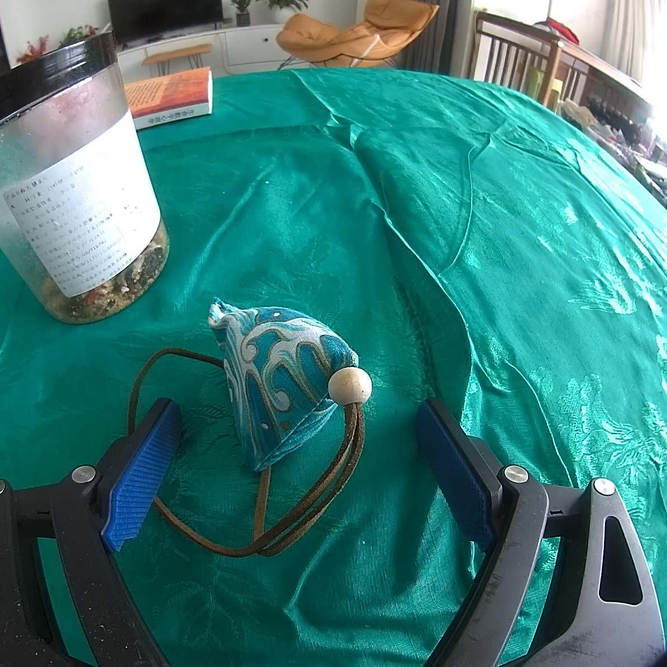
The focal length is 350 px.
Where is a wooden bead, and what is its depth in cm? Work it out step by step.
Position in the image: (349, 385)
Edges: (327, 389), (371, 383)
Size in pixels = sqrt((371 - 327)**2 + (389 - 383)**2) = 44 px
Real size ~ 1.0 cm
Distance from the camera = focal length * real size / size in pixels = 350 * 1.0 / 44 = 8.0 cm
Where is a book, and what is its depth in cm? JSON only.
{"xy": [172, 95], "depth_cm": 28.8}
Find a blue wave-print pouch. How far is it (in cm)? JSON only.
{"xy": [283, 383], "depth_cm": 8.5}
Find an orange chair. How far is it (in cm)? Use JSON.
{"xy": [356, 34], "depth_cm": 126.4}
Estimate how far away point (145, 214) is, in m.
0.14
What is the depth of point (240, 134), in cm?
25.6
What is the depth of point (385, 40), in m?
1.43
